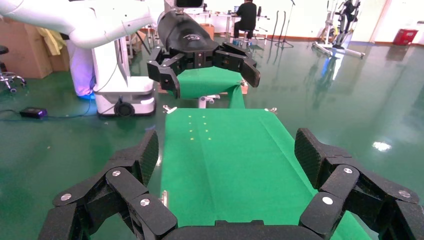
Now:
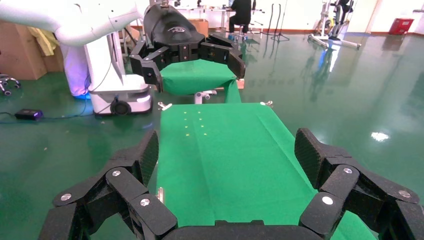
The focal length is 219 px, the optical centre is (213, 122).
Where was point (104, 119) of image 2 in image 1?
[107, 120]
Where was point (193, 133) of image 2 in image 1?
[197, 137]
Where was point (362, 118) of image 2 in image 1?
[365, 127]
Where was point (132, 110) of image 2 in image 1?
[136, 111]
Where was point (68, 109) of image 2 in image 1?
[72, 108]
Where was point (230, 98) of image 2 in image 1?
[234, 103]
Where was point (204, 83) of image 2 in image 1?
[209, 88]
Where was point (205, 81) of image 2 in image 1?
[210, 85]
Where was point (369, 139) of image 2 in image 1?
[372, 148]
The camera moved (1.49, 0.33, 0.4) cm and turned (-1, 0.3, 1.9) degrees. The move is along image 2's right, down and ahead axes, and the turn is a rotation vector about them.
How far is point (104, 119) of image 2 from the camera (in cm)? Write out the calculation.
In image 1: (107, 120)
Lens distortion: small
Without the rotation = (107, 120) rotated by (1, -0.3, -1.9) degrees = (105, 120)
Shift in x = 105 - 104 = 1 px, too small to triangulate
Estimated depth ~ 179.2 cm
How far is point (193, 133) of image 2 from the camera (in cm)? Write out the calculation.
In image 1: (197, 137)
Lens distortion: small
Without the rotation = (197, 137) rotated by (1, -0.3, -1.9) degrees = (196, 134)
Shift in x = 196 - 193 = 3 px, too small to triangulate
Estimated depth ~ 91.2 cm
